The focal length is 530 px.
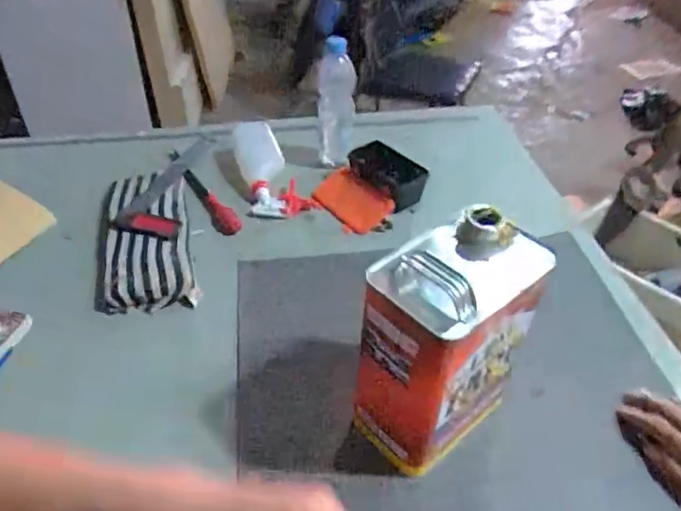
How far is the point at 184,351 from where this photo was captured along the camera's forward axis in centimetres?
93.9

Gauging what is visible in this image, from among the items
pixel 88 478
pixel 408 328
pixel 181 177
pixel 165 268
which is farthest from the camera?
pixel 181 177

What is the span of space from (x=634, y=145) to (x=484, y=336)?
2.239 meters

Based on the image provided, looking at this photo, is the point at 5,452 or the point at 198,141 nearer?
the point at 5,452

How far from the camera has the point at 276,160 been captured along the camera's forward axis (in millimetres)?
1068

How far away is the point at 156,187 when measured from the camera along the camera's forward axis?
0.952 m

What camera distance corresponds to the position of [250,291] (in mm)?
899

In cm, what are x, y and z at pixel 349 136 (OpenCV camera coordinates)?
(1.6, -22.8, 102.9)

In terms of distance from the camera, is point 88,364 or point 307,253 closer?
point 307,253

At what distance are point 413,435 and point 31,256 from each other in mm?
784

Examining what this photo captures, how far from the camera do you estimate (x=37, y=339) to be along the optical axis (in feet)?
3.116

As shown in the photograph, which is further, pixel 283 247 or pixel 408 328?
pixel 283 247

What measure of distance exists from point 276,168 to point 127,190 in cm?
29.2

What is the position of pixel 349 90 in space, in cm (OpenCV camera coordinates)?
(1.7, -33.9, 110.7)

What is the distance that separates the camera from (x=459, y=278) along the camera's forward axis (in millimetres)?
469

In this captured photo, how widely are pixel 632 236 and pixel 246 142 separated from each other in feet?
5.012

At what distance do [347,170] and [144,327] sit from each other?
466 mm

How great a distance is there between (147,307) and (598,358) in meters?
0.610

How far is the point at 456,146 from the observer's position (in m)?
1.209

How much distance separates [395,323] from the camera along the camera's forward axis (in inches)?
18.66

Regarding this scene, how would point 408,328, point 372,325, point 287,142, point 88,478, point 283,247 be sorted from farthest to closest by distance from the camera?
point 287,142, point 283,247, point 372,325, point 408,328, point 88,478

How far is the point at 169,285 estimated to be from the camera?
2.565ft

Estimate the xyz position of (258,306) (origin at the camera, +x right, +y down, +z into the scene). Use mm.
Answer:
(-141, 86, 905)
